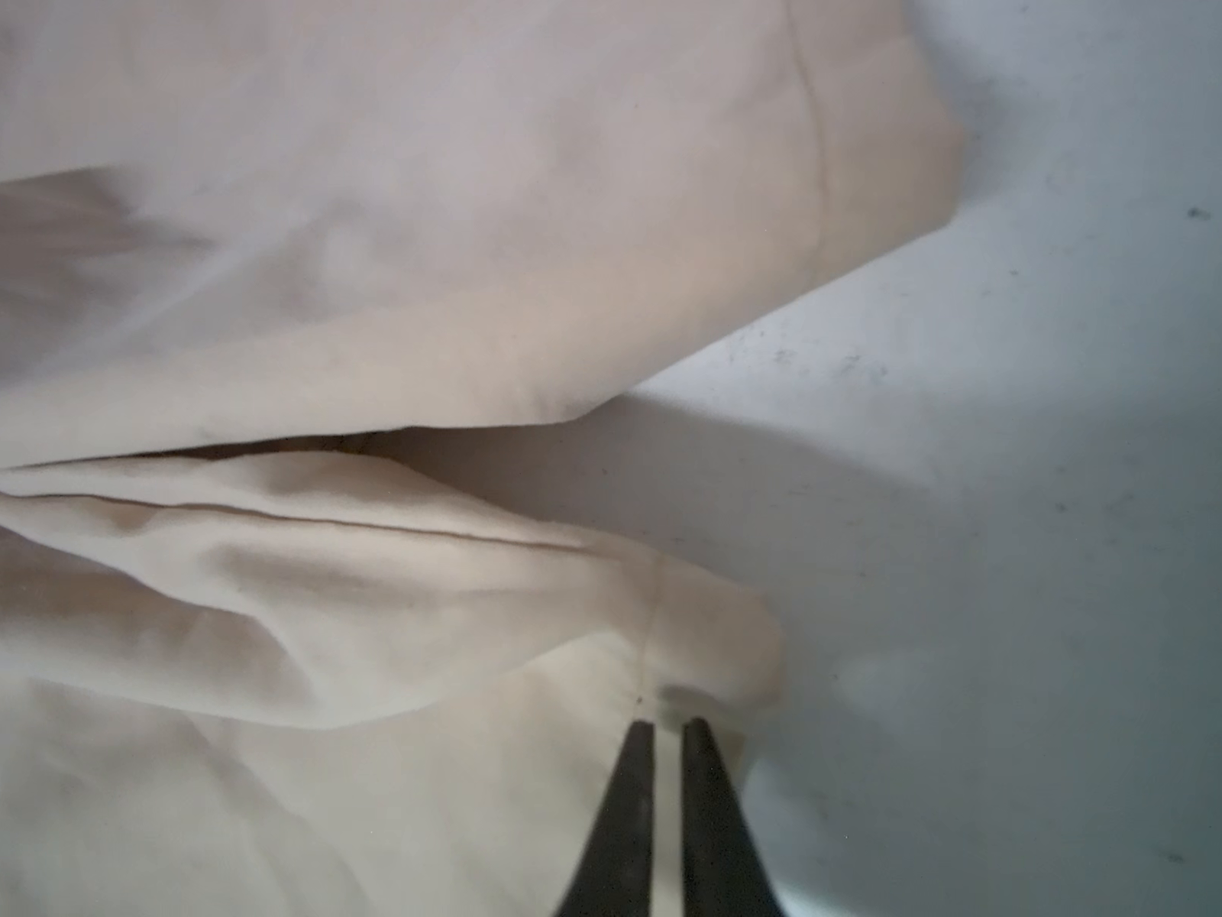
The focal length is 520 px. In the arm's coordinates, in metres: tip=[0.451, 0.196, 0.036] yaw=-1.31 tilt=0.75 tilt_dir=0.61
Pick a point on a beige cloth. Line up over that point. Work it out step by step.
Beige cloth: pixel (295, 682)
Spot straight below the gripper: (662, 743)
Error right in the image: about -0.084 m
Error up in the image: about 0.007 m
Image right, in the arm's axes = (cos(yaw), sin(yaw)) = (cos(-1.31), sin(-1.31)) = (0.258, -0.966)
Image up, in the arm's axes = (-sin(yaw), cos(yaw)) = (0.966, 0.258)
Move = error right * image right + error up * image up = -0.084 * (0.258, -0.966) + 0.007 * (0.966, 0.258) = (-0.015, 0.083) m
Target = tip + move = (0.451, 0.196) + (-0.015, 0.083) = (0.436, 0.279) m
Distance to move = sqrt((-0.015)^2 + 0.083^2) = 0.084 m
Lined up before moving (within 0.02 m)? 0.084 >= 0.02, so no
